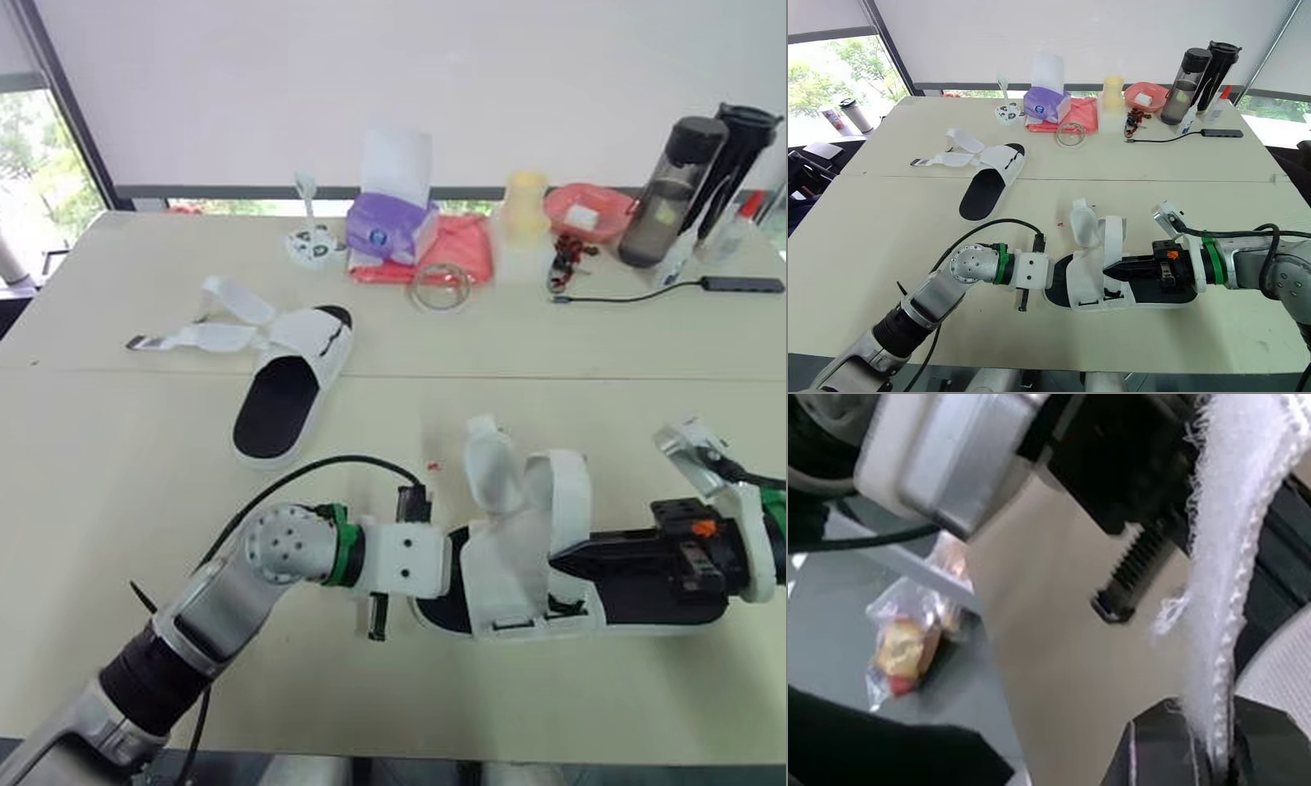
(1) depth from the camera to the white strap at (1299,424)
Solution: 7.4cm.
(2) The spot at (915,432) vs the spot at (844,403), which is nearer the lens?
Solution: The spot at (915,432).
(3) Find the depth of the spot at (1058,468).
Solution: 22.2cm.
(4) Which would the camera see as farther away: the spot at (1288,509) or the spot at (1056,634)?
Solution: The spot at (1056,634).
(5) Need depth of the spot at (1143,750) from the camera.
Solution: 7.6cm.
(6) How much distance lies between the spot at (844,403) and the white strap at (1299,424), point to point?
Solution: 24.0cm.
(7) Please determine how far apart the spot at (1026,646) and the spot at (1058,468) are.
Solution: 12.9cm.
